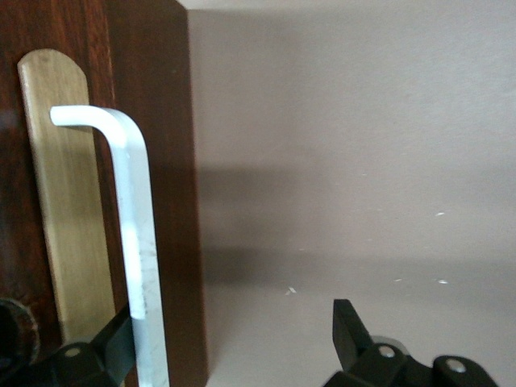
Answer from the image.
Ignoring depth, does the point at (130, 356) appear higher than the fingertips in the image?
no
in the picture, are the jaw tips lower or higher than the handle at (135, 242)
lower
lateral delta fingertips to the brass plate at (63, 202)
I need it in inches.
left: 2.9 in
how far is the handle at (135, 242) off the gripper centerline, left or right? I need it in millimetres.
left: 38 mm
